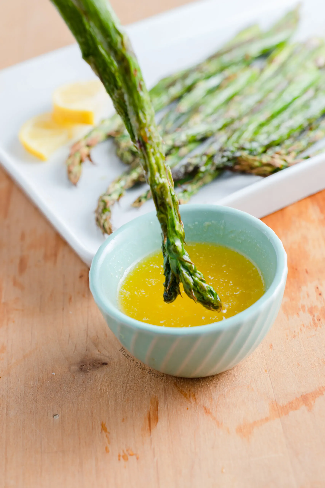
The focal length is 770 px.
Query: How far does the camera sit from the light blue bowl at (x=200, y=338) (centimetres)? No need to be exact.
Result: about 33 centimetres
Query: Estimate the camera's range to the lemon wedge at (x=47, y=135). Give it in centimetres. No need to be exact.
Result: about 57 centimetres
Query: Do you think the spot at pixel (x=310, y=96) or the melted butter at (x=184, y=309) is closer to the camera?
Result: the melted butter at (x=184, y=309)
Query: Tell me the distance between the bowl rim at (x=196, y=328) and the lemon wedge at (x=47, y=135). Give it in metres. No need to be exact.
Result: about 0.29 metres
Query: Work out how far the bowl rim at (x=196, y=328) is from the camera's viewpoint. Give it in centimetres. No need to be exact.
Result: about 33 centimetres
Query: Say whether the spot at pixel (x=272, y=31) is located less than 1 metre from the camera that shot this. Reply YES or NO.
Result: YES
